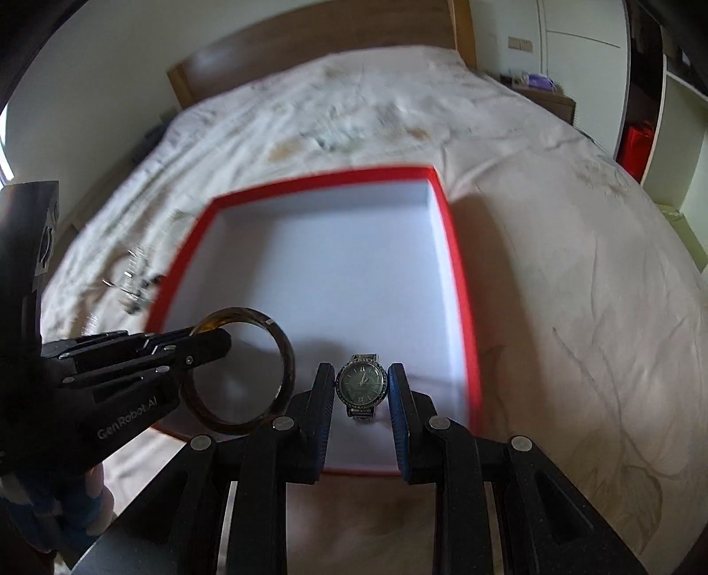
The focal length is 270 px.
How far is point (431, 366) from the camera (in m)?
0.141
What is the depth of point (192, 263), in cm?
20.0
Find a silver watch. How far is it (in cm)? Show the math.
Pixel: (362, 380)
Edge pixels: (361, 354), (361, 420)
Apparent size = 420 - 354 = 66 px
True size ≈ 2.9 cm
Depth = focal length × true size / apparent size = 270 × 2.9 / 66 = 11.9 cm
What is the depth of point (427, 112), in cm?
38.1
